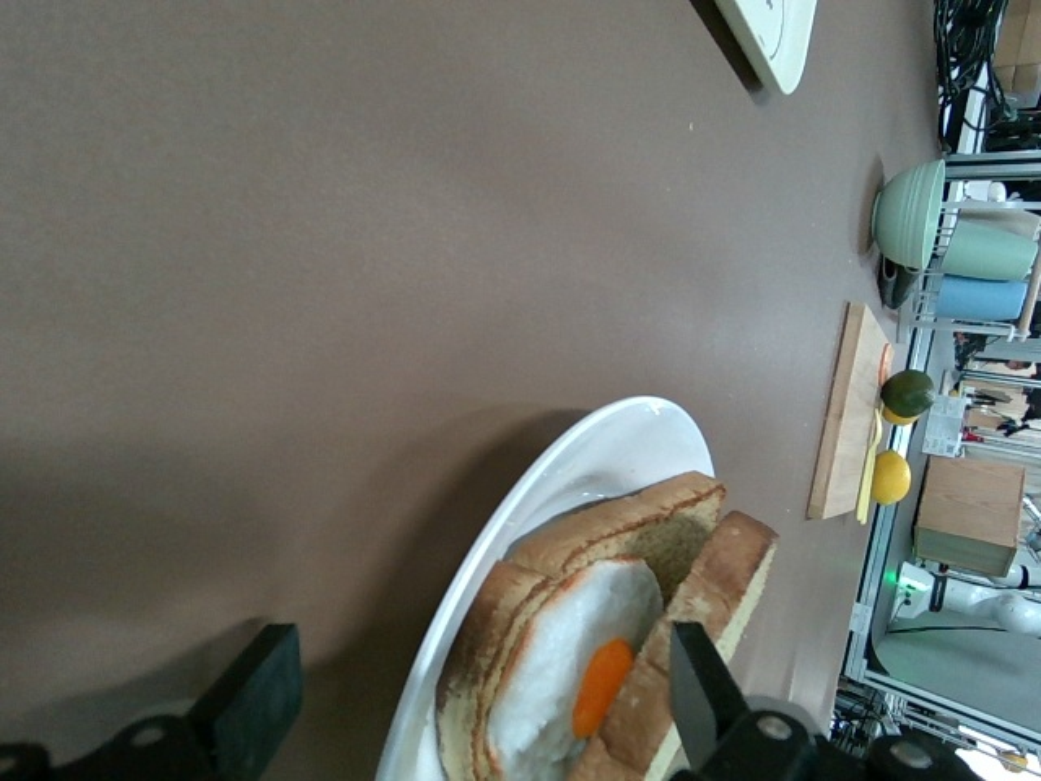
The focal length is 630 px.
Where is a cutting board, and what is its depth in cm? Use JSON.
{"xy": [866, 345], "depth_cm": 72.1}
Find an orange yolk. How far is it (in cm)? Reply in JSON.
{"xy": [612, 659], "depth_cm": 21.9}
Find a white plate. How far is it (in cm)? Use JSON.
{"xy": [641, 440], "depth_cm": 24.4}
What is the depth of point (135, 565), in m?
0.124
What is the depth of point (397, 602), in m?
0.187
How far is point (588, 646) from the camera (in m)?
0.214
